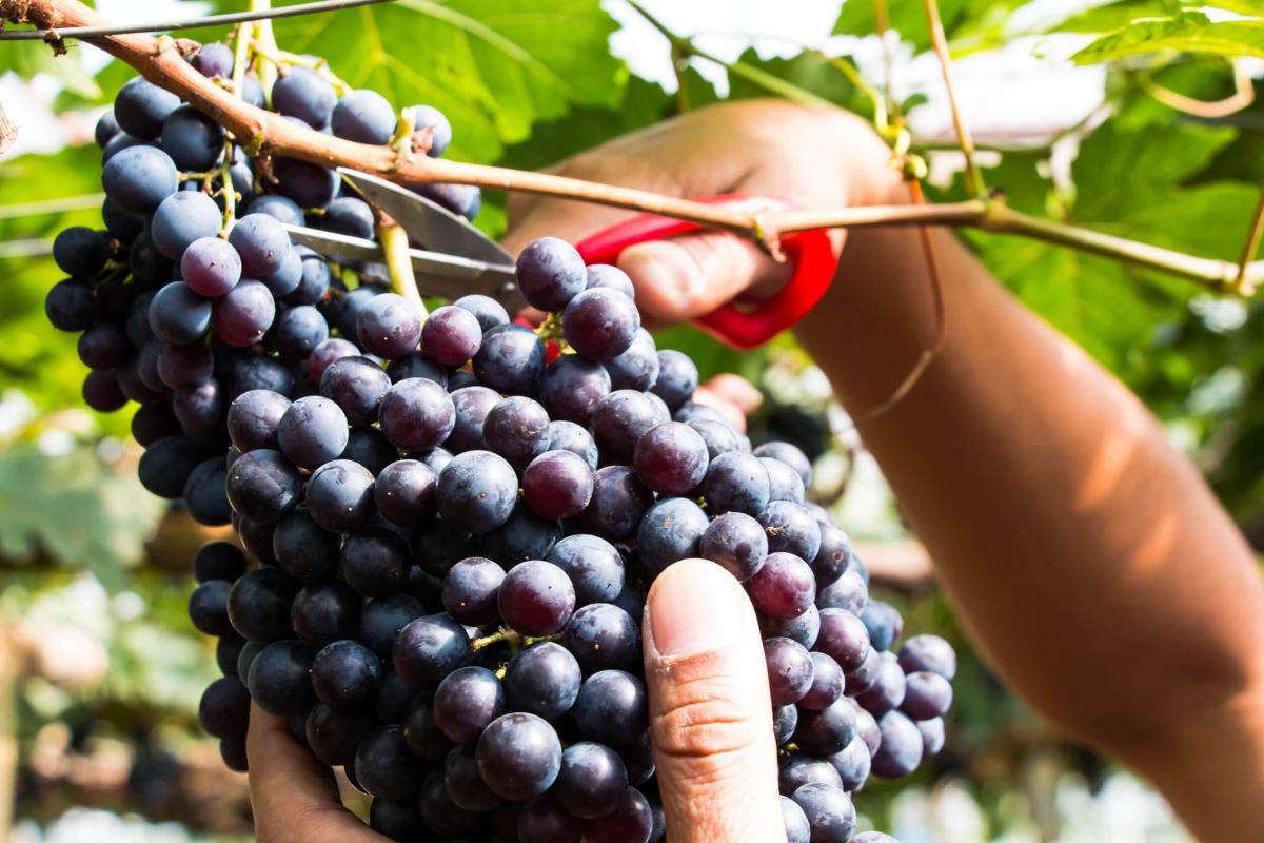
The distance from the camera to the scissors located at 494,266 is 0.43 m.
